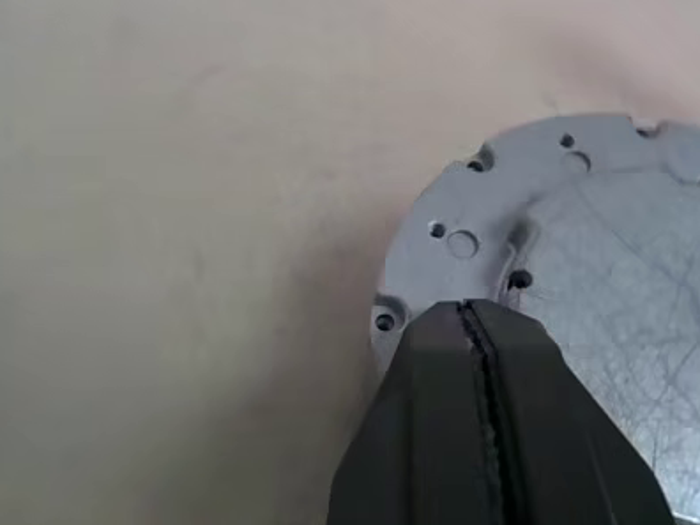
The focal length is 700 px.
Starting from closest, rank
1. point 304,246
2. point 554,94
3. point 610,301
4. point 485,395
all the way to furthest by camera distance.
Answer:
point 485,395 < point 610,301 < point 304,246 < point 554,94

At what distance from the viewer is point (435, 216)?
117 millimetres

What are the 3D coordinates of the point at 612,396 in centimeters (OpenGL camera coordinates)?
(3.7, -1.9, -9.5)

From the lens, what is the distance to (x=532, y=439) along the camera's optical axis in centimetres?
6.3

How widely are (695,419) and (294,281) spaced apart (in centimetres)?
8.5

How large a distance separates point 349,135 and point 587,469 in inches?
5.62

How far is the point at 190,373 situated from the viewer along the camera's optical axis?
13.1cm

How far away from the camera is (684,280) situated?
0.351 feet

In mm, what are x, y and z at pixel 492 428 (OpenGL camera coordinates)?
(14, -16, -66)

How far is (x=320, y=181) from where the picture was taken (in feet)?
0.576

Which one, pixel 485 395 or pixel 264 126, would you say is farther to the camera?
pixel 264 126

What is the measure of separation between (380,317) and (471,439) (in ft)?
0.151

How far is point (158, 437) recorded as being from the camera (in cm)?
12.1

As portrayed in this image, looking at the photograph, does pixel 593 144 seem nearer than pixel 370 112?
Yes

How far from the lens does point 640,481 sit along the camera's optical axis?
0.199ft

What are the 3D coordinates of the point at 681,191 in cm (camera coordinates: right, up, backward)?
(5.8, 1.2, -11.8)

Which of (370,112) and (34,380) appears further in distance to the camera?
(370,112)

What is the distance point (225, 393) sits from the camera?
130mm

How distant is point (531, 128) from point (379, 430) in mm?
82

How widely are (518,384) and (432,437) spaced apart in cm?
1.2

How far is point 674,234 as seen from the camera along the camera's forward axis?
0.112 meters

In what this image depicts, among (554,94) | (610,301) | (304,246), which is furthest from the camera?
(554,94)
